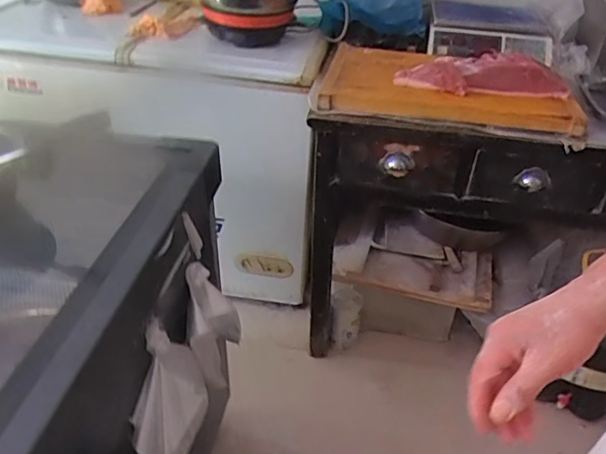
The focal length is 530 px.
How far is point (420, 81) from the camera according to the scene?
53.09 inches

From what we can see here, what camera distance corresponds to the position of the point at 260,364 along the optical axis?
1764 mm

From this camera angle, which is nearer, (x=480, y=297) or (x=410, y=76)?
(x=410, y=76)

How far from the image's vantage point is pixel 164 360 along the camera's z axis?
837mm

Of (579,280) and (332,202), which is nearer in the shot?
(579,280)

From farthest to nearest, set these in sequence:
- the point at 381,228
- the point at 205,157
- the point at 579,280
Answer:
the point at 381,228, the point at 205,157, the point at 579,280

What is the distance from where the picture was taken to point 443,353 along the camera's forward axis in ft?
5.998

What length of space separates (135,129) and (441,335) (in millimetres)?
1240

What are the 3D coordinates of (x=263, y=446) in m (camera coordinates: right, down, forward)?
(-0.109, 0.603, 1.471)

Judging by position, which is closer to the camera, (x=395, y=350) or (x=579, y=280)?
(x=579, y=280)

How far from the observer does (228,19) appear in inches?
56.42

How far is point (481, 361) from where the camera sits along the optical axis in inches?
19.38

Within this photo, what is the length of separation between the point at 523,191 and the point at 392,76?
0.458 m

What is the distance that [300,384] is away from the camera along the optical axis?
1.778m

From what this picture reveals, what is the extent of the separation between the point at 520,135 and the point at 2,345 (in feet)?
3.731

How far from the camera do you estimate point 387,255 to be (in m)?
1.779

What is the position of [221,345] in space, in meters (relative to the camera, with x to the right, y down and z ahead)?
(-0.169, 0.248, 1.119)

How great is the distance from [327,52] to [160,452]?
4.011 feet

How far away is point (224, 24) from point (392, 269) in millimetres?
881

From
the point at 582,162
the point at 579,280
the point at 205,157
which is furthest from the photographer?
the point at 582,162

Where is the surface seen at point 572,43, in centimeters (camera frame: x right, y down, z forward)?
(81.5, -55.6, 158.1)

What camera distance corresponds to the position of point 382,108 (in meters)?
1.281

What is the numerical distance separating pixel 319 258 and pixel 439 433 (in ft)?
2.014
